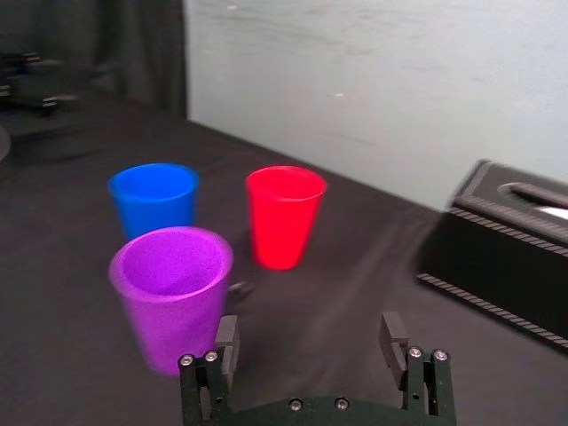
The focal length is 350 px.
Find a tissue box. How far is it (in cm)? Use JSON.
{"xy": [493, 255], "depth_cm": 28.1}
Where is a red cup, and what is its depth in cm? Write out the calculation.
Location: (295, 186)
Edges: (286, 166), (286, 269)
Apparent size = 269 - 166 = 103 px
Actual size ≈ 9.6 cm
Distance = focal length * actual size / apparent size = 350 * 9.6 / 103 = 32.6 cm
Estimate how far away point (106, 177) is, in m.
0.44
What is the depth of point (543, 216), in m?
0.27
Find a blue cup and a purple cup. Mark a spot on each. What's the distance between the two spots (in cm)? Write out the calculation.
Blue cup: pixel (166, 204), depth ≈ 26.2 cm
Purple cup: pixel (169, 274), depth ≈ 23.7 cm
Gap across the image ≈ 5.0 cm
Depth gap = 26.2 - 23.7 = 2.5 cm
Distance = sqrt(gap across the image^2 + depth gap^2) = sqrt(5.0^2 + 2.5^2) = 5.6 cm
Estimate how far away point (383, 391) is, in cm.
23.6
